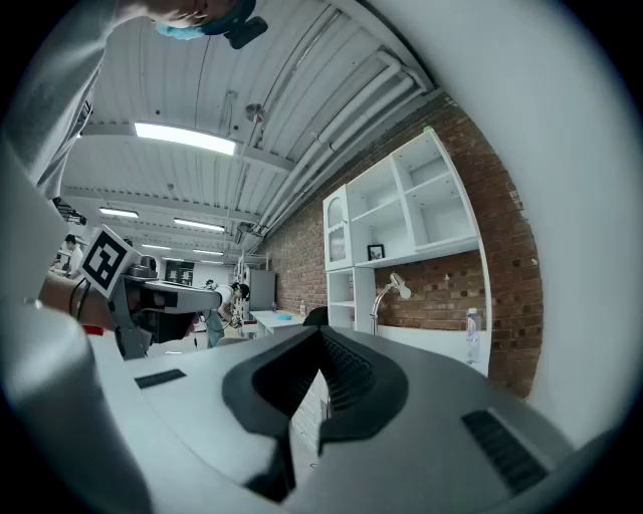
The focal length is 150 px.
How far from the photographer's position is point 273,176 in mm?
2219

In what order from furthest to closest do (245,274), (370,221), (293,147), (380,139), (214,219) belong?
1. (214,219)
2. (245,274)
3. (293,147)
4. (380,139)
5. (370,221)

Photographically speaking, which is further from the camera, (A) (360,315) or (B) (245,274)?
(B) (245,274)

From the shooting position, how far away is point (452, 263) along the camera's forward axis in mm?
722

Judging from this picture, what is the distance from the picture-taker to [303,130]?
1.489m

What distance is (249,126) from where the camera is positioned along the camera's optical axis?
1336mm

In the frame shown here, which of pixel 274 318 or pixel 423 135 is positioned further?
pixel 274 318

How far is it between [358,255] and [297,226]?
1.645m

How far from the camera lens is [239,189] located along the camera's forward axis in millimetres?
2427

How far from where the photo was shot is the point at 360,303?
0.938m

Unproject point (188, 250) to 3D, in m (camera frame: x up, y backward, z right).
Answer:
(0.154, -3.789, -4.117)

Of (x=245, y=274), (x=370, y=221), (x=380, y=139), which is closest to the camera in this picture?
(x=370, y=221)

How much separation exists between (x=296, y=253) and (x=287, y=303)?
847 millimetres

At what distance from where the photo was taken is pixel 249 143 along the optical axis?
1.588 meters

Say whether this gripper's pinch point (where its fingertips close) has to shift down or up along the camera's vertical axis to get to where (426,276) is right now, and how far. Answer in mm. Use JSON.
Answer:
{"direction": "down", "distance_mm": 80}

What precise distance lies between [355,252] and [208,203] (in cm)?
333.6

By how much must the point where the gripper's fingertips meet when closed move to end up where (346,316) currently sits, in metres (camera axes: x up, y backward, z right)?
(-0.447, -1.075, 0.201)

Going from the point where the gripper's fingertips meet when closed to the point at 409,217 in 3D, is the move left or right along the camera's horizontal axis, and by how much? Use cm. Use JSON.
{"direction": "right", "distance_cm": 43.5}

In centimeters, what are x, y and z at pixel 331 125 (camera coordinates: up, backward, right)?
(116.3, -111.9, 7.9)

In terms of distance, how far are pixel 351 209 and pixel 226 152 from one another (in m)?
1.464

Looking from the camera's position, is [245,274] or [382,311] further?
[245,274]

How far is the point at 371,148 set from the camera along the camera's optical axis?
130.1cm

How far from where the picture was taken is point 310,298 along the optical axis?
1.878m

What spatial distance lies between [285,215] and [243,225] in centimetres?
157.9

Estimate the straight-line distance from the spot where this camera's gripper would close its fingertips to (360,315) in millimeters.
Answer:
908

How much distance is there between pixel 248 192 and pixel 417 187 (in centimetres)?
280.3

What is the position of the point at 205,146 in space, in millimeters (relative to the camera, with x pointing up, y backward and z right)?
(1136, -1137, -1210)
